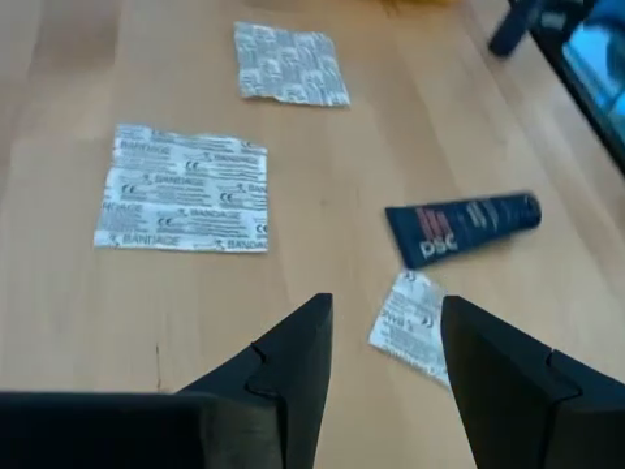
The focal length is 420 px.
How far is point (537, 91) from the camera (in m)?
0.423
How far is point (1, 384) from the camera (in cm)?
17.5
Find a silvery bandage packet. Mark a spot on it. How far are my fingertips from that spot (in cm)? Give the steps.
Where the fingertips would meet: at (386, 312), depth ~ 11.0 cm
Silvery bandage packet: at (289, 72), depth ~ 33.0 cm
Ahead = object depth - fingertip depth = 33.0 - 11.0 = 22.0 cm
Right of the fingertips ~ -5.5 cm
Down from the fingertips ~ -14.9 cm
Straight-line distance = sqrt(ahead**2 + right**2 + down**2) = sqrt(22.0**2 + (-5.5)**2 + (-14.9)**2) = 27.1 cm
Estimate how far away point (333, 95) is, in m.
0.328
